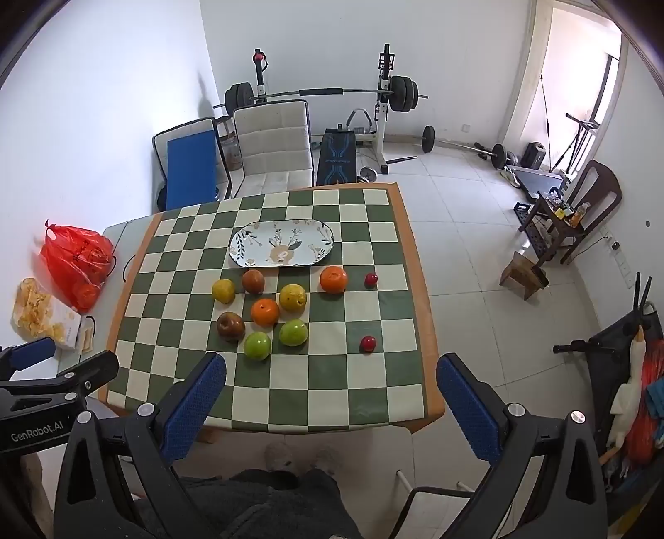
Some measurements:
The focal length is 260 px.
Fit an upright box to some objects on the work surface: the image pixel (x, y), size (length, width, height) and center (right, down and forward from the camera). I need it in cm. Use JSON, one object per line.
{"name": "green apple", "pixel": [257, 345], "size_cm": [5.7, 4.8, 4.5], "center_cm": [-15.0, 16.2, 49.4]}
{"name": "green apple", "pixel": [294, 332], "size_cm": [5.3, 4.9, 4.3], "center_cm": [-7.6, 13.5, 51.3]}
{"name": "orange fruit", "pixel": [264, 312], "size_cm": [5.7, 5.2, 4.6], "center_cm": [-14.0, 9.7, 53.7]}
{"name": "yellow fruit", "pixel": [292, 297], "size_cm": [5.0, 4.5, 5.1], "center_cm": [-8.2, 6.9, 55.2]}
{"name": "yellow fruit", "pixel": [223, 290], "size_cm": [4.8, 4.2, 4.9], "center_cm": [-24.9, 5.5, 56.5]}
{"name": "orange fruit", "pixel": [333, 279], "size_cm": [5.7, 4.9, 4.6], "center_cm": [0.3, 3.1, 57.9]}
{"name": "white floral plate", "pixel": [295, 242], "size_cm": [27.8, 13.3, 1.7], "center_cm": [-13.5, -6.9, 66.5]}

